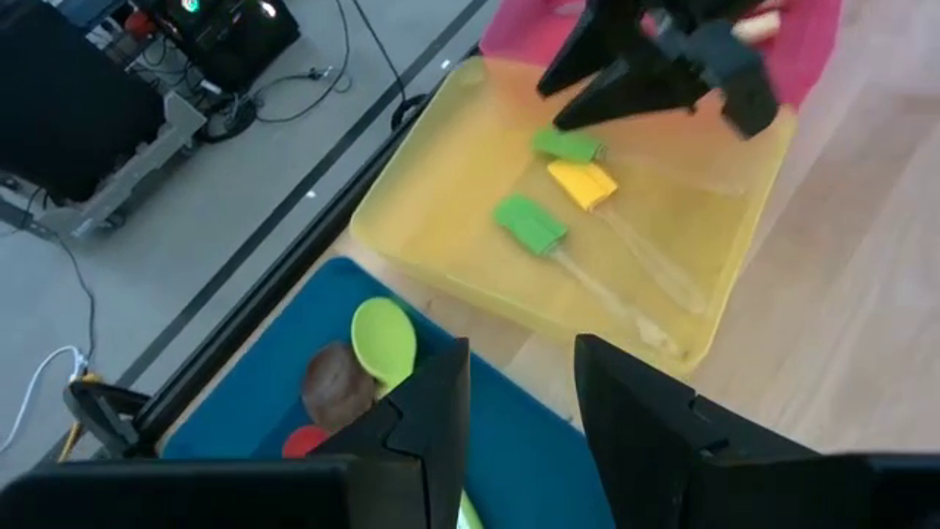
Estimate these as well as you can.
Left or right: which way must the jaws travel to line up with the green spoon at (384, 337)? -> left
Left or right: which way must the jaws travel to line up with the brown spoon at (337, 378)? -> left
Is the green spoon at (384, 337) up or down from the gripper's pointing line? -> down
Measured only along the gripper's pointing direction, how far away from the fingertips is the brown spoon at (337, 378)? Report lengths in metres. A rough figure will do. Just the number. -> 0.20
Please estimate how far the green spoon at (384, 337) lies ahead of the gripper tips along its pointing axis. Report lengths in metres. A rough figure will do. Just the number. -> 0.20
